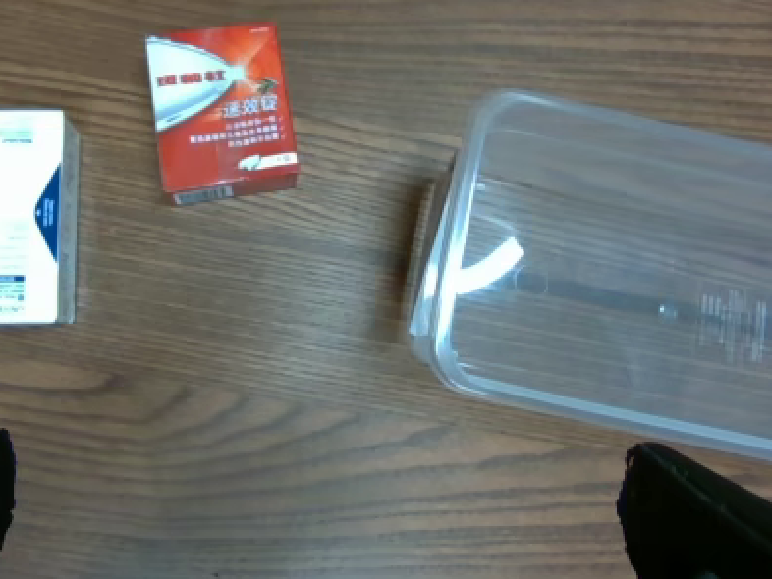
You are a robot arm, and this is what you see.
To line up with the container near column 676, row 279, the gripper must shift right.
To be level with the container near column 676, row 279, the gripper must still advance 254 millimeters.
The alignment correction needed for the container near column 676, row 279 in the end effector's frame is 213 millimeters to the right and 113 millimeters down.
